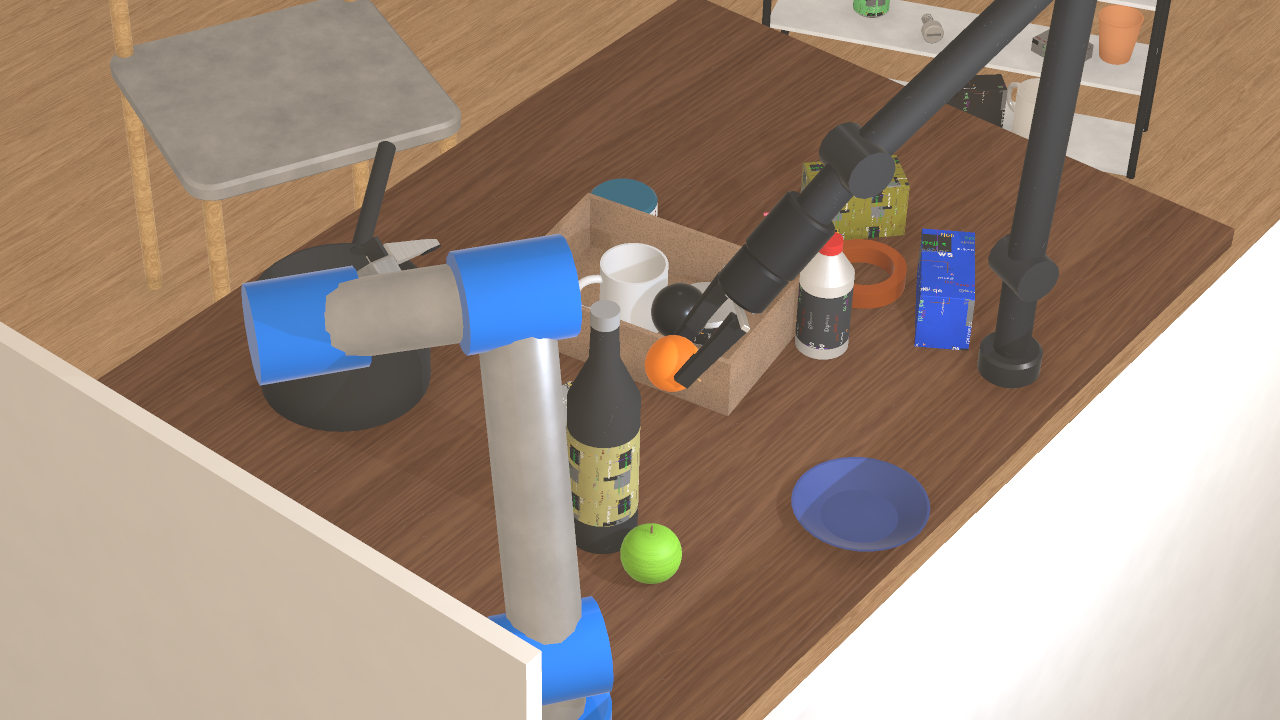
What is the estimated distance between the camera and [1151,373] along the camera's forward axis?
7.888 feet

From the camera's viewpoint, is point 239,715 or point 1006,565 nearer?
point 1006,565

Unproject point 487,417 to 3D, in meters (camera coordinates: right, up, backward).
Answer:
(-0.140, -0.053, -2.320)

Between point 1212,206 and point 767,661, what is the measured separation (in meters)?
2.199

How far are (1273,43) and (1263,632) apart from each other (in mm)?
2018

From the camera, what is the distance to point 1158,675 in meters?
2.878

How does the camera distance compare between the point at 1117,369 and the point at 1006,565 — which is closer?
the point at 1006,565

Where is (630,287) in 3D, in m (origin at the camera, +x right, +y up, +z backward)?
(-0.011, 0.083, -2.906)

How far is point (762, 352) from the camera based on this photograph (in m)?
2.888

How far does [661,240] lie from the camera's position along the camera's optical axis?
3027 mm

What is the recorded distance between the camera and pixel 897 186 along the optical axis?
3075mm

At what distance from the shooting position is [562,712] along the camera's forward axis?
7.967ft

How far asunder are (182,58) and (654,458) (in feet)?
4.874

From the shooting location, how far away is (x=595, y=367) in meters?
2.548

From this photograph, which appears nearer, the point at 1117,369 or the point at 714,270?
the point at 714,270

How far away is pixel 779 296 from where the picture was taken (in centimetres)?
298.2

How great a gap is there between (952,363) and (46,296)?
6.145 feet
